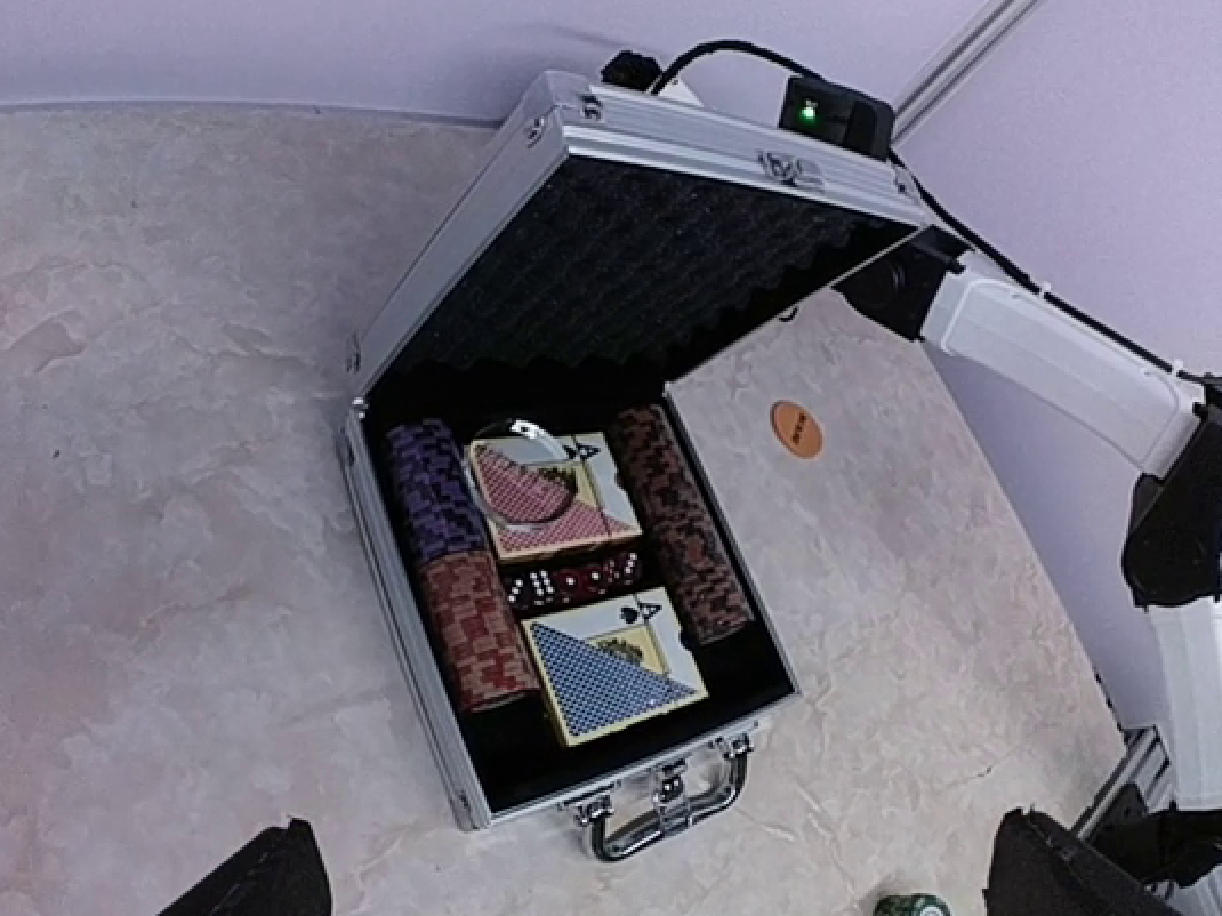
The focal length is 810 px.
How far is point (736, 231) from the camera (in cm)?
34.4
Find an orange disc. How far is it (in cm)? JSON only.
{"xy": [796, 428], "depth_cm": 61.4}
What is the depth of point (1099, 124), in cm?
68.7
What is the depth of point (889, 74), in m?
0.78
